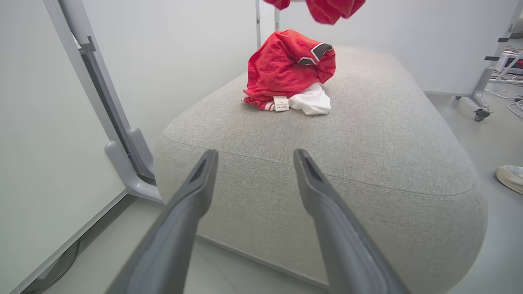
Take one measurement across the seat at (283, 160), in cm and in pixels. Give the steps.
True size ≈ 50.7 cm
Endpoints: (155, 147), (478, 180)
Apparent size = sqrt((478 - 155)^2 + (180 - 147)^2) = 325 px
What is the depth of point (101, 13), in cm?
47.1
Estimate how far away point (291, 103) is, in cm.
36.7
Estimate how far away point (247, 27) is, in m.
1.204
